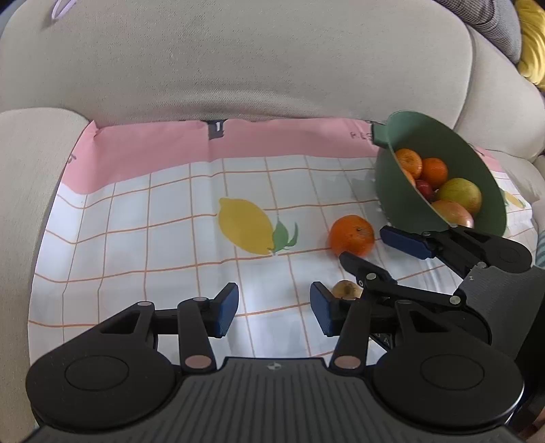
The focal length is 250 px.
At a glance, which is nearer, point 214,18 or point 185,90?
point 214,18

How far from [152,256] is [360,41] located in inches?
16.44

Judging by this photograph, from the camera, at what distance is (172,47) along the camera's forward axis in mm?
261

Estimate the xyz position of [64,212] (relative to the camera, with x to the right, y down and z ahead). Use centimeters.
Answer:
(-24.3, -1.7, 21.9)

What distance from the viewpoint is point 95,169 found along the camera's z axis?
0.276 m

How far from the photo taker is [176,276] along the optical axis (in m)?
0.211

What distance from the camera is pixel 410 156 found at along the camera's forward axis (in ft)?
0.952

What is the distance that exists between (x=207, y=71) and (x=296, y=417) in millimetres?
379

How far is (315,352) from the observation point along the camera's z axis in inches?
7.99

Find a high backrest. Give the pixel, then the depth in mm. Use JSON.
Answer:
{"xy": [238, 68], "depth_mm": 307}

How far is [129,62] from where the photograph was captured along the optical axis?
25.7 centimetres

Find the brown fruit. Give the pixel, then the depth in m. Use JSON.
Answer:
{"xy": [346, 289], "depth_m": 0.211}

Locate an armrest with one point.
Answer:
(27,204)

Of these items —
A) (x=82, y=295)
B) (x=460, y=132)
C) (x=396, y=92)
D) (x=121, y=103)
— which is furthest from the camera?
(x=460, y=132)

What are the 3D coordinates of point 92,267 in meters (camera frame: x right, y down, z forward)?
(-0.180, 0.039, 0.202)

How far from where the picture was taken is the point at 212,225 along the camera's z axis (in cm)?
23.9

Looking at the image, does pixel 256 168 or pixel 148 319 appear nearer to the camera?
pixel 148 319

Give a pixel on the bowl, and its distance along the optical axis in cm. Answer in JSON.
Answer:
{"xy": [439, 136], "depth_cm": 29.4}

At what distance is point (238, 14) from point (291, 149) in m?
0.210

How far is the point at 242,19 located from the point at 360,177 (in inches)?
10.69

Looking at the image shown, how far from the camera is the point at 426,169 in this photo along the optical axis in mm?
297
